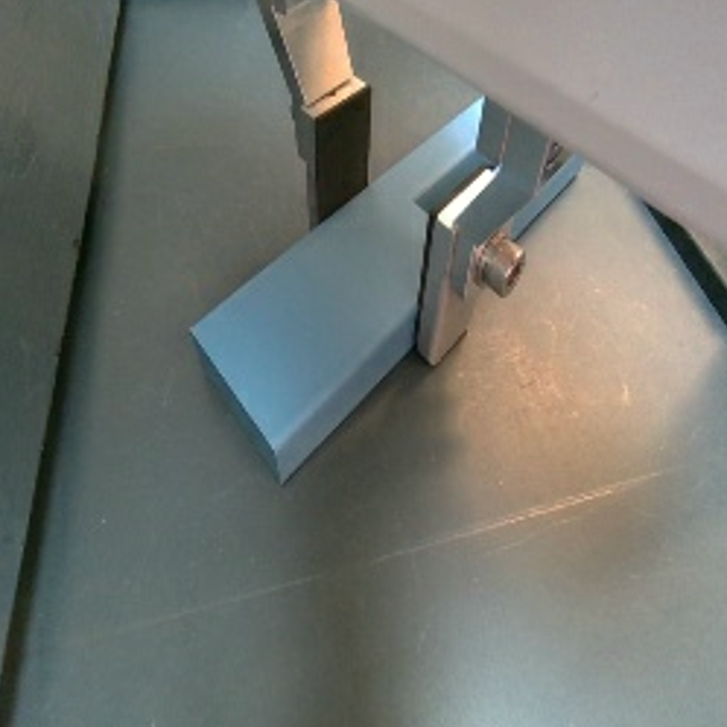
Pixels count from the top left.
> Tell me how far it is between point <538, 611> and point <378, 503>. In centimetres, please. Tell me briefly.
About 4.3 centimetres.
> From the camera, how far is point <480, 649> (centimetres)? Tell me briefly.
Around 10.4 centimetres.
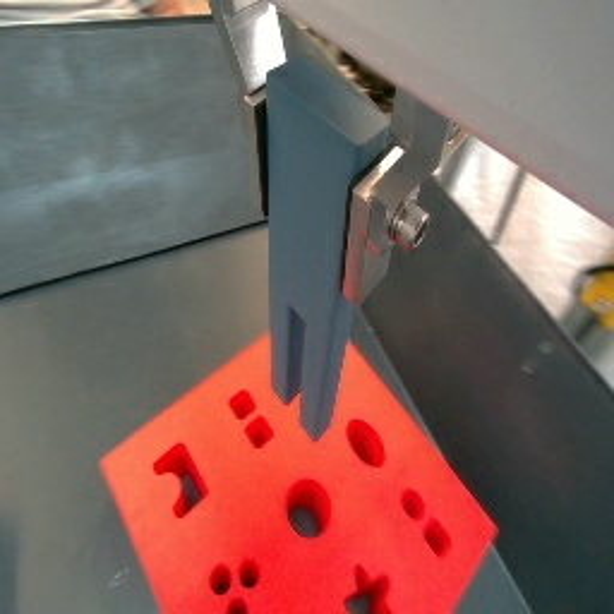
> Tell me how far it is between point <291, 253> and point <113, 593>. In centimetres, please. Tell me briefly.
About 27.2 centimetres.
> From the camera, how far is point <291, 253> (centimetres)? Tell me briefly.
Around 15.1 centimetres.
